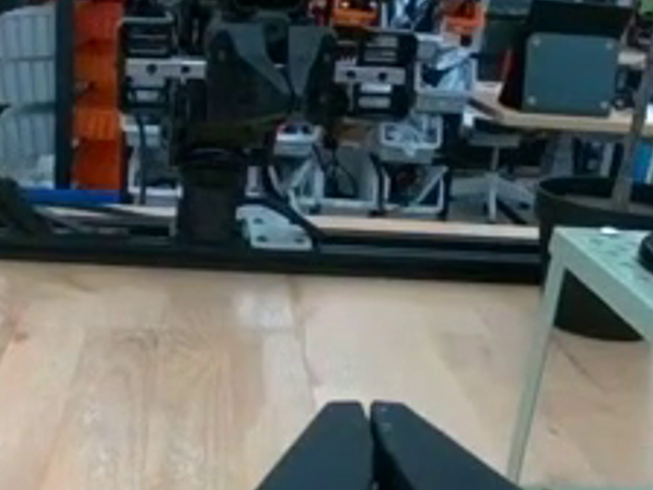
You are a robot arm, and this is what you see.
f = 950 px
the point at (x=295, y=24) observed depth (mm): 560
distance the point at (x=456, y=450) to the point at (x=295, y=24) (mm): 492
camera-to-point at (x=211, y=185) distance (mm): 742
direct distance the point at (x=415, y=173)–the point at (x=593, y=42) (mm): 524
